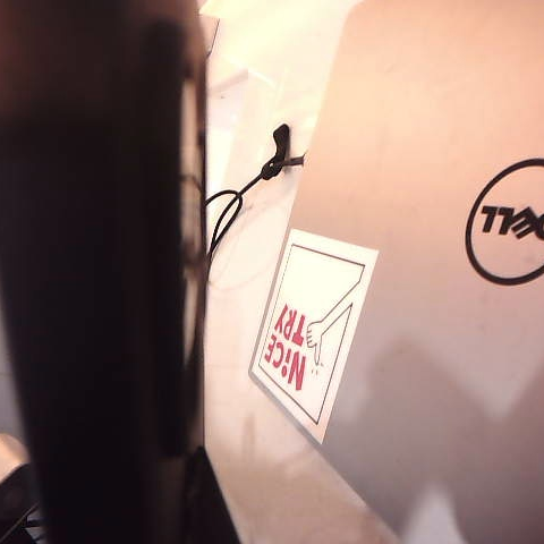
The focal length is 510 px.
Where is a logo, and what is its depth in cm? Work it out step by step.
Location: (520, 226)
Endpoints: (520, 162), (520, 282)
Size in pixels = 282 - 162 = 120 px
True size ≈ 3.9 cm
Depth = focal length × true size / size in pixels = 510 × 3.9 / 120 = 16.6 cm
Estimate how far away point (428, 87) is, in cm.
21.6
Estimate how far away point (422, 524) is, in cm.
17.2
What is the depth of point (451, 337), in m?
0.177
